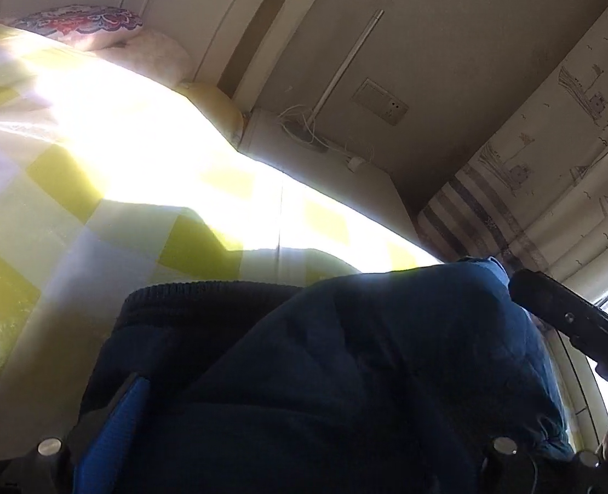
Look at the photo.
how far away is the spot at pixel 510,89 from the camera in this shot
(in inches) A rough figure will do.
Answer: 37 in
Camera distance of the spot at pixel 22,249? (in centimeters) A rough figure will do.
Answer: 14 cm
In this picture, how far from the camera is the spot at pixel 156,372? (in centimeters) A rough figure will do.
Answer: 11 cm
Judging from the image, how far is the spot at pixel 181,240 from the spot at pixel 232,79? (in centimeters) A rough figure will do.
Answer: 84 cm
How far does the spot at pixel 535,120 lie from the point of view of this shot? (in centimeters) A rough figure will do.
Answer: 75 cm
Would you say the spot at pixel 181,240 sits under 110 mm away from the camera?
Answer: no
